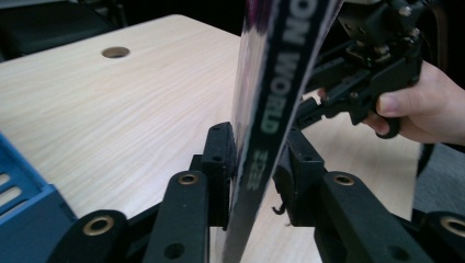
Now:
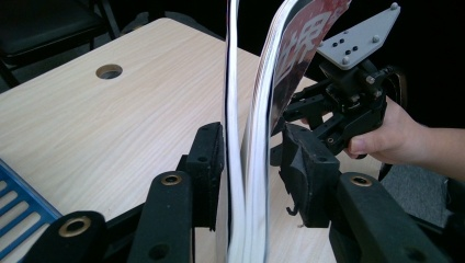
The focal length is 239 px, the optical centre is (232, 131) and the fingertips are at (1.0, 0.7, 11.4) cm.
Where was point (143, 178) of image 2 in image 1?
[137, 149]
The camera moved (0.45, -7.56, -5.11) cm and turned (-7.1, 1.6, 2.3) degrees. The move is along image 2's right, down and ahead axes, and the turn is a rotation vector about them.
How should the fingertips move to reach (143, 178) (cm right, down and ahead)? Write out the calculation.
Same point in image 1: (137, 149)
Lens distortion: small
With the camera's turn undone = (137, 149) rotated by (7.1, -1.6, -2.3) degrees = (130, 123)
Shift in y = 123 - 178 = -55 px
Pixels from centre = 123 - 131 = -8 px
Depth = (focal length * move down - pixels from centre * move ahead) / shift = (239 * (-7.56) - (-8) * (-5.11)) / (-55) = (-1806.84 - 40.88) / (-55) = -1847.72 / (-55) = 33.6 cm
Right of the camera = (x - centre x) * depth / focal length = (143 - 232) * 33.6 / 239 = -12.5 cm
Down from the camera = (y - centre y) * depth / focal length = (178 - 131) * 33.6 / 239 = 6.6 cm
From the fingertips = (right, down, depth) - fingertips = (-12.5, 6.6, 33.6) - (1.0, 0.7, 11.4) = (-13.5, 5.9, 22.2) cm
Between the fingers? no
